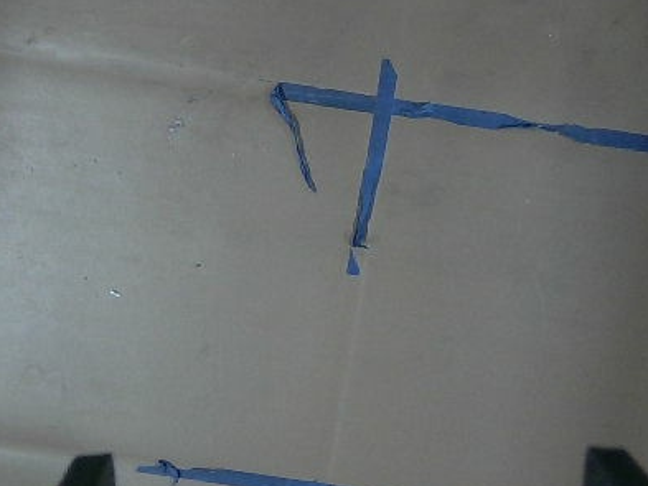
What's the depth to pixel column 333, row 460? 19 in.
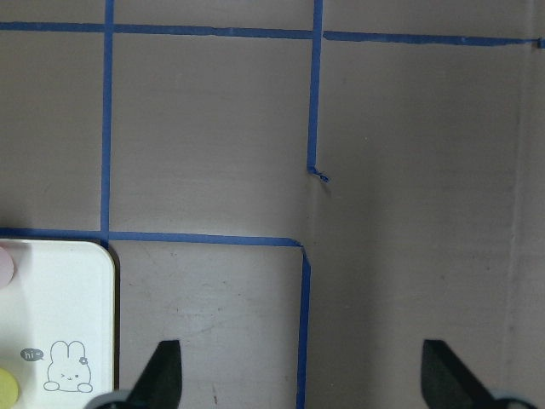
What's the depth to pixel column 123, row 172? 18 in.
